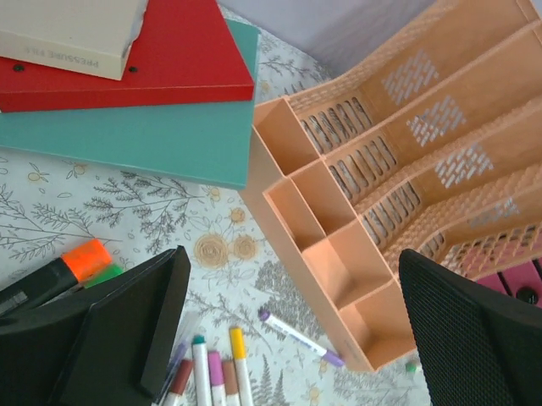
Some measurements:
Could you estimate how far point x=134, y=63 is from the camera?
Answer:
The depth is 34.4 cm.
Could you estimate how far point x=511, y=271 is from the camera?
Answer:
The depth is 54.9 cm.
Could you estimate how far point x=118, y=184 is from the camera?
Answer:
The depth is 37.9 cm.
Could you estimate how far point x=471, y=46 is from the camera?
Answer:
The depth is 47.4 cm.
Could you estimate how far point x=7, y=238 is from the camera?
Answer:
The depth is 31.8 cm.
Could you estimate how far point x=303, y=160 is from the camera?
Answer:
The depth is 43.0 cm.
